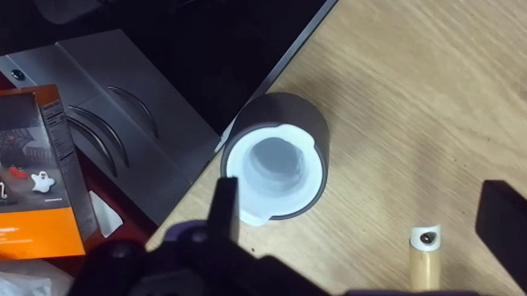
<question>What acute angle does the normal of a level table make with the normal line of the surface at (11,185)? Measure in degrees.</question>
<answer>~2°</answer>
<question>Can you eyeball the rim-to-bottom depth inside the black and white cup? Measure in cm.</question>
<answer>~7cm</answer>
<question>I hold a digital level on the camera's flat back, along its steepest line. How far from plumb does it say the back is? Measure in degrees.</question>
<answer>~68°</answer>
